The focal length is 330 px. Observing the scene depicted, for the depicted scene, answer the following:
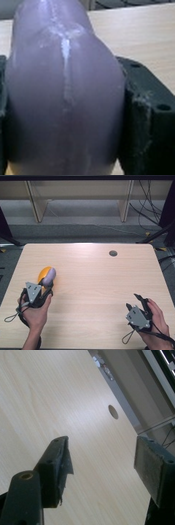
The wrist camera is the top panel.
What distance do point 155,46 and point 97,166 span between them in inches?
14.82

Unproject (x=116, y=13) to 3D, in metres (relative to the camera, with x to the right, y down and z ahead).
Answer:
(0.043, -0.118, 0.533)

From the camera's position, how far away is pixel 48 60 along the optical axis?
0.077 m

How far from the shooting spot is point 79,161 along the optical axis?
3.11 inches

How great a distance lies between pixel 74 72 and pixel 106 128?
0.055ft

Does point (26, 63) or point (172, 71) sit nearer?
point (26, 63)

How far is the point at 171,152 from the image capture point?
0.080m

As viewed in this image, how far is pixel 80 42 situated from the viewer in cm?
7.9

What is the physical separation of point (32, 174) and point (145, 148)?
27 millimetres

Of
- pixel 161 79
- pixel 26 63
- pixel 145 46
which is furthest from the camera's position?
pixel 145 46

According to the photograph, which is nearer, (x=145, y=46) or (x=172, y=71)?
(x=172, y=71)

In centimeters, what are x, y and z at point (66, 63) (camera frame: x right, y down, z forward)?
(-0.5, -0.5, 7.5)

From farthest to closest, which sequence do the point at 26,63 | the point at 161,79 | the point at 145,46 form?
the point at 145,46 → the point at 161,79 → the point at 26,63

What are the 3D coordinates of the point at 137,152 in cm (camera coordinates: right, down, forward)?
(1.1, 1.5, 8.3)

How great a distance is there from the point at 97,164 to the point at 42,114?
19 mm

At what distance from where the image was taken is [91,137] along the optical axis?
0.079 meters

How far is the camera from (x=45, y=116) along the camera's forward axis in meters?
0.076

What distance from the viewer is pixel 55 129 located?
0.248 ft

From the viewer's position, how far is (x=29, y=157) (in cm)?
8.1

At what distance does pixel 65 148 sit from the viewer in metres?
0.077

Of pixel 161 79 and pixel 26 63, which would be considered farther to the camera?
pixel 161 79

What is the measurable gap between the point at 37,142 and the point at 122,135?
2.4 centimetres

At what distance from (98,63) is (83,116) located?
13 millimetres
